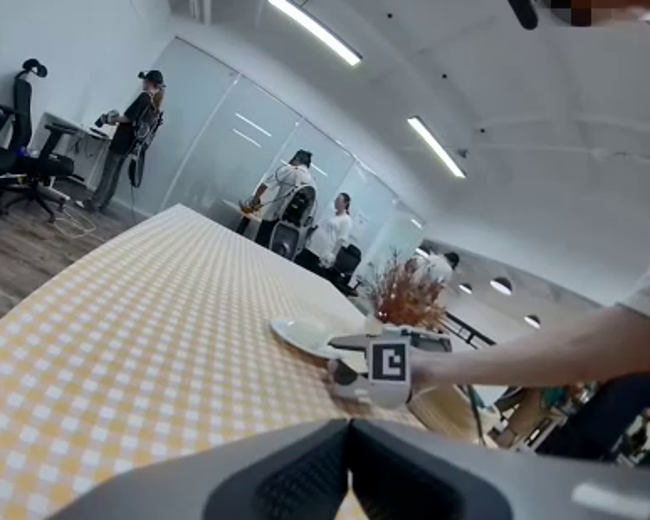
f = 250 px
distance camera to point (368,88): 3.7 m.
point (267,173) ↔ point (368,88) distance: 2.1 m.
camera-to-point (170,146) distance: 3.1 m.
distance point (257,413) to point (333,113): 4.3 m.
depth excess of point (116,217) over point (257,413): 2.3 m.
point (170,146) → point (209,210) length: 1.0 m.
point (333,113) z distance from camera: 3.7 m.
